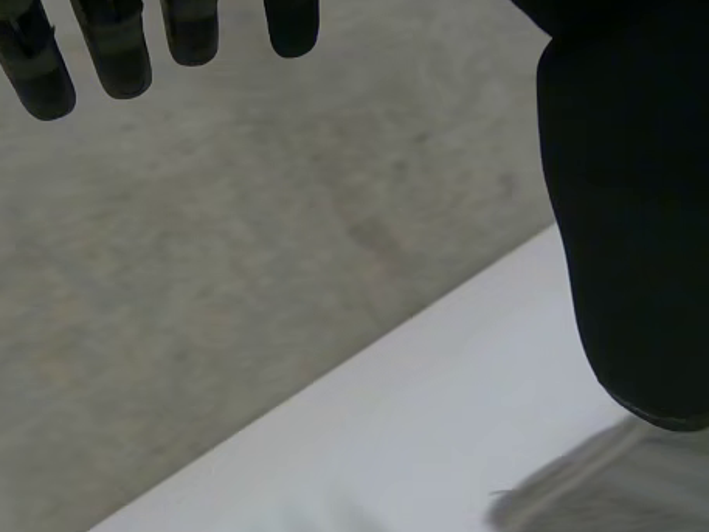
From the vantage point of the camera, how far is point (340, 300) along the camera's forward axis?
0.657 m

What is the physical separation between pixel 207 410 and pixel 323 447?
0.583 ft

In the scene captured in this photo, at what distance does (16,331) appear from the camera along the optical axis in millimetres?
545

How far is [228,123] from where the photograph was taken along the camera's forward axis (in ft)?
2.013

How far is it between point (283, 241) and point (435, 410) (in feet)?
0.868

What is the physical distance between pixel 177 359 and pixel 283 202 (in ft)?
0.633

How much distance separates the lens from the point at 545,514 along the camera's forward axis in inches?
11.46

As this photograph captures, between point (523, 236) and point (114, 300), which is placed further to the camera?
point (523, 236)

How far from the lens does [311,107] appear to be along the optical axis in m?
0.644

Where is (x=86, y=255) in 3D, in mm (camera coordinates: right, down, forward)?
(-257, -11, 566)

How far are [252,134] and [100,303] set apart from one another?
0.227 m

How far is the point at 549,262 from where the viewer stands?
0.627 meters

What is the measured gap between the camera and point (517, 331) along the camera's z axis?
1.675 ft

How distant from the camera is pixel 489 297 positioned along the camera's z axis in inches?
24.39

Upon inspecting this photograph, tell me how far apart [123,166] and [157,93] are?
7.9 cm

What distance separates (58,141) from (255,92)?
0.198 meters

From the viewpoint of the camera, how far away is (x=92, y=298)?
0.568 metres

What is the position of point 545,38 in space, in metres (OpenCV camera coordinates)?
(0.226, -0.271, 0.747)

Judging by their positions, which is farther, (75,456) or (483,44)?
(483,44)

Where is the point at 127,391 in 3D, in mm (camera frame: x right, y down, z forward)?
(-223, 123, 580)

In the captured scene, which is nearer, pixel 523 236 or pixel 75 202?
pixel 75 202
